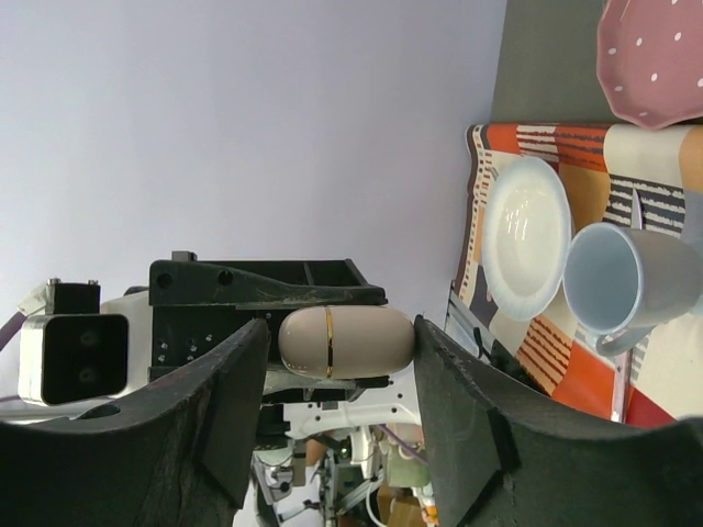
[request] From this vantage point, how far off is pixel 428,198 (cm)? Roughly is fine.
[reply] About 81 cm.
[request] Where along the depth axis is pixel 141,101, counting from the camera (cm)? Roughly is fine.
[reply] About 68 cm.
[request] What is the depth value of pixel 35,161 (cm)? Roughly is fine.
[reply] About 69 cm.
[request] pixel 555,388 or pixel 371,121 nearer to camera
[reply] Pixel 555,388.
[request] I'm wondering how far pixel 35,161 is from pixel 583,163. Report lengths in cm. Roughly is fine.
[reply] About 80 cm.
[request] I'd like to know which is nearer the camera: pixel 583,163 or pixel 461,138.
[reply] Pixel 583,163.
